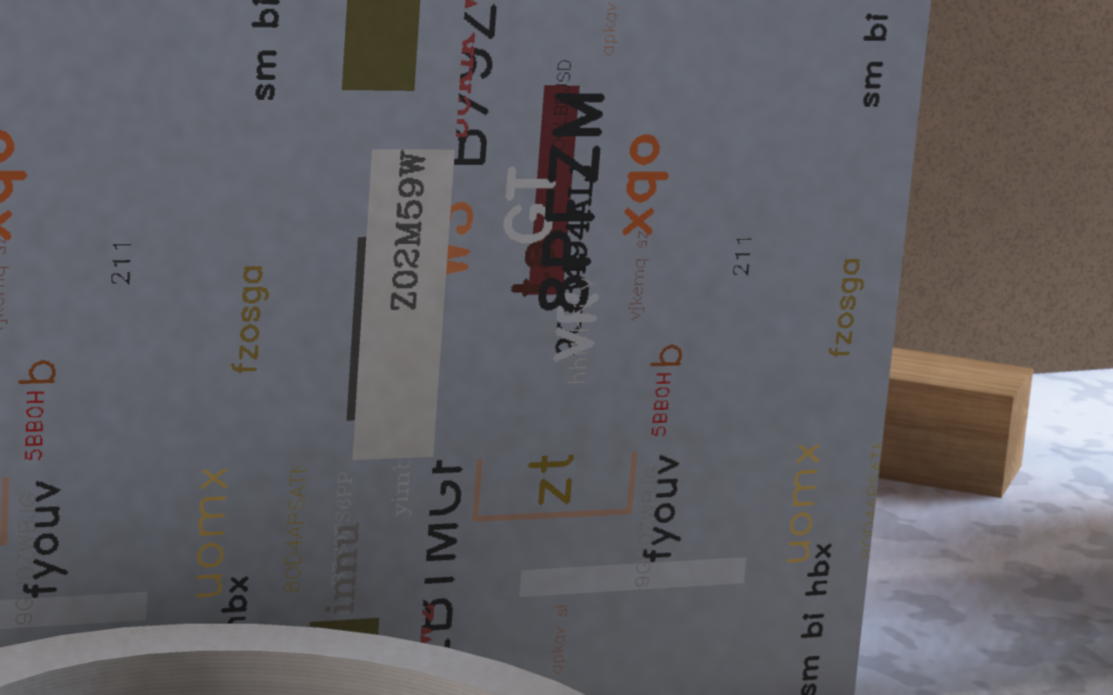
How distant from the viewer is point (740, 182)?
383 millimetres

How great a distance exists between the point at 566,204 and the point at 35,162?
0.234 ft

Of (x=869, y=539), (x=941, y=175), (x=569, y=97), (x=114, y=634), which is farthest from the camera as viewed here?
(x=941, y=175)

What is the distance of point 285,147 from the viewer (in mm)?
356

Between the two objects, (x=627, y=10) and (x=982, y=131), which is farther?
(x=982, y=131)

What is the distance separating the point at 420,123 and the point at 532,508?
57 millimetres

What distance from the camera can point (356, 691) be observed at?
1.137 ft

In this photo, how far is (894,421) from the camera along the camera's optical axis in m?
0.524

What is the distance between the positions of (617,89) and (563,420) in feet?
0.149

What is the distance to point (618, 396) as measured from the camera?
384 mm

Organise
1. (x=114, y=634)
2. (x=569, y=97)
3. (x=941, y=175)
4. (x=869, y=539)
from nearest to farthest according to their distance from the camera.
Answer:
(x=114, y=634) < (x=569, y=97) < (x=869, y=539) < (x=941, y=175)

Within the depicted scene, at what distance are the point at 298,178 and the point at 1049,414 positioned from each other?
10.41 inches

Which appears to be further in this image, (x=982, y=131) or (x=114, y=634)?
(x=982, y=131)

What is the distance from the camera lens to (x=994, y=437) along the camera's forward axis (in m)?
0.519

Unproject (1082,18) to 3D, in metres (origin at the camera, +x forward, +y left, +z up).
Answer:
(0.598, -0.111, 0.070)

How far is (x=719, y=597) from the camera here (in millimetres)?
398

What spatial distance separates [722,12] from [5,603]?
12.1 cm

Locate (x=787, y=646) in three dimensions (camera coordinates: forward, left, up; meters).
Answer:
(0.405, -0.033, -0.043)

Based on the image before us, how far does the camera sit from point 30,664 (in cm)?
33.6

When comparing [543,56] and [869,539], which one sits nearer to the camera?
[543,56]

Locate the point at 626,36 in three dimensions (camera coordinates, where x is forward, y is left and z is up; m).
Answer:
(0.371, -0.009, 0.041)

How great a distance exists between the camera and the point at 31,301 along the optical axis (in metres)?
0.349

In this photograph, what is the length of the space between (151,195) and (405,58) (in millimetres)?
37
